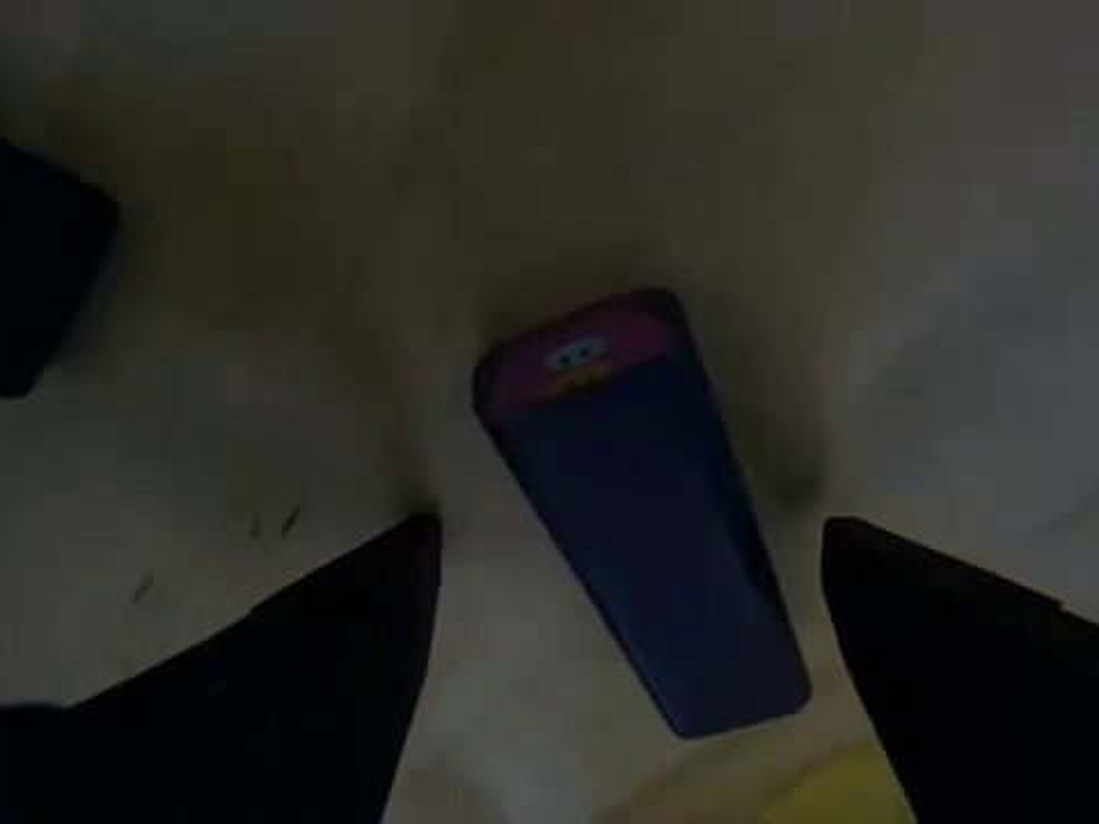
| camera depth of the purple block | 9cm |
